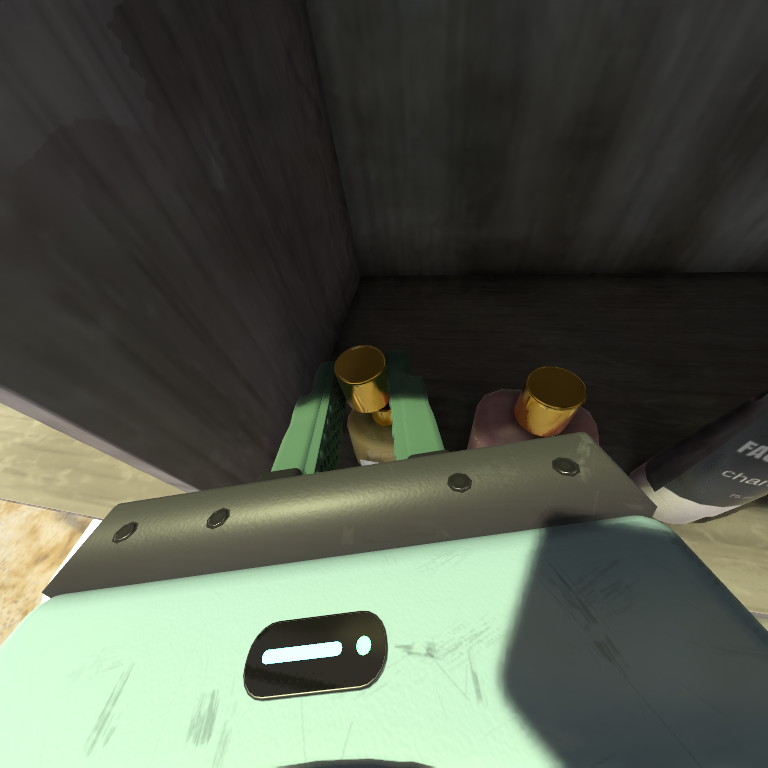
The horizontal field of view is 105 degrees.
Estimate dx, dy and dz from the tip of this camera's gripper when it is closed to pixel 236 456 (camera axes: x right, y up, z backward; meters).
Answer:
(-0.074, -0.047, -0.013)

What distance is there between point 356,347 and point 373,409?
0.031 m

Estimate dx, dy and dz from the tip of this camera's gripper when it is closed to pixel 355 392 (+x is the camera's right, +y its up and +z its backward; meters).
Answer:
(-0.003, -0.010, 0.021)

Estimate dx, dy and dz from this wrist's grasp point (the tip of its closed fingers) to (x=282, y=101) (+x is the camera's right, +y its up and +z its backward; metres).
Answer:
(-0.055, 0.174, -0.034)

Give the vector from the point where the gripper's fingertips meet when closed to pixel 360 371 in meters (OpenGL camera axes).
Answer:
(-0.001, 0.000, 0.022)

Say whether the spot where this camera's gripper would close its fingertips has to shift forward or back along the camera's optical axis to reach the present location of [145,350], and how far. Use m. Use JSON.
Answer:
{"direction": "back", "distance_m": 0.041}

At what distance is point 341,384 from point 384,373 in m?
0.020

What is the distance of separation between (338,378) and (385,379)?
2.2 centimetres

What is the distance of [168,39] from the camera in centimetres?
11.3

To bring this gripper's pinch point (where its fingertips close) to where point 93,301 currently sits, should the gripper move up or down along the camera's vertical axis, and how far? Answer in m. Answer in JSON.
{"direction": "up", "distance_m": 0.021}

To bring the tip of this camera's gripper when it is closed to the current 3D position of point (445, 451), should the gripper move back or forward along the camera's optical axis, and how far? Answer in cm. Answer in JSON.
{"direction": "back", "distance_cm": 7.1}

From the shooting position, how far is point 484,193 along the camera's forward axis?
279mm

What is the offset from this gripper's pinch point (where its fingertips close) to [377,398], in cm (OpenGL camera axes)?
(0.7, -1.3, 1.4)

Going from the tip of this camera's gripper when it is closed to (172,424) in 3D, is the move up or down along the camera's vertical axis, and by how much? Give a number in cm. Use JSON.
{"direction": "down", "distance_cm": 2.3}

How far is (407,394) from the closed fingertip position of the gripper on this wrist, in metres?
0.048

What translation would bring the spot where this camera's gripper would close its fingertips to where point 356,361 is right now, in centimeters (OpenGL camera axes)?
(-0.3, 0.4, 1.8)

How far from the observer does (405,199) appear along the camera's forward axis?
0.295 metres

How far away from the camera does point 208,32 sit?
0.426 feet

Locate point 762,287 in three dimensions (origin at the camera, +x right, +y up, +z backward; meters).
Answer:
(0.359, 0.092, -0.278)

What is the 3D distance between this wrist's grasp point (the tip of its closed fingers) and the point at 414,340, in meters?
0.149
